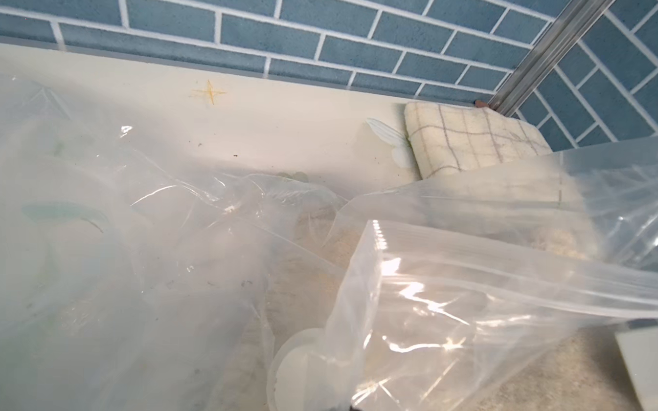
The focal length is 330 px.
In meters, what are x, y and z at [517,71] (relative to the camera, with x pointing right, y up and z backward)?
(0.313, 0.205, -0.546)

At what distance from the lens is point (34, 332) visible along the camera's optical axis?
0.203m

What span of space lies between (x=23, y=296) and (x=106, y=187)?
0.090 meters

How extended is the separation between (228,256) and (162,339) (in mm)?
72

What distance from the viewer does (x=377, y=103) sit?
1.488 feet

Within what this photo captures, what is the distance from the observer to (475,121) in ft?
1.389

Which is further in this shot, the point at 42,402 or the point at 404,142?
the point at 404,142

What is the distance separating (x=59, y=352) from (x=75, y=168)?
0.136 meters

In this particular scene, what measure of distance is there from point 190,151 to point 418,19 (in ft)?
1.053

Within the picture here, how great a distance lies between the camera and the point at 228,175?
0.313 m

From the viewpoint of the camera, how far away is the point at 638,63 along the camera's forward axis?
0.410 m

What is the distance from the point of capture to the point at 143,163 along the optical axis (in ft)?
0.955

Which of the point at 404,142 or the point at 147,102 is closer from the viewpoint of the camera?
the point at 147,102

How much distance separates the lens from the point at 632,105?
1.371ft

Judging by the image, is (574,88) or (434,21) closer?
(434,21)

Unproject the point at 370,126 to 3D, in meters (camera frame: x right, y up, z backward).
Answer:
(0.053, 0.092, -0.424)

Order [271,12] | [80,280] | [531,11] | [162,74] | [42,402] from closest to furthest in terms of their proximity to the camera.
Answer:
1. [42,402]
2. [80,280]
3. [162,74]
4. [271,12]
5. [531,11]

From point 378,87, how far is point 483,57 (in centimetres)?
16.8

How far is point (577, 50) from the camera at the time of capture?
471 millimetres

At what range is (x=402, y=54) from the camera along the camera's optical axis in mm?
468

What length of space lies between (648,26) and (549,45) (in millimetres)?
118

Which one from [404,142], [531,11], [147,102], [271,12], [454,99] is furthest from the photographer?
[454,99]

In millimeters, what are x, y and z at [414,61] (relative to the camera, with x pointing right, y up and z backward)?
(124, 191, -483)
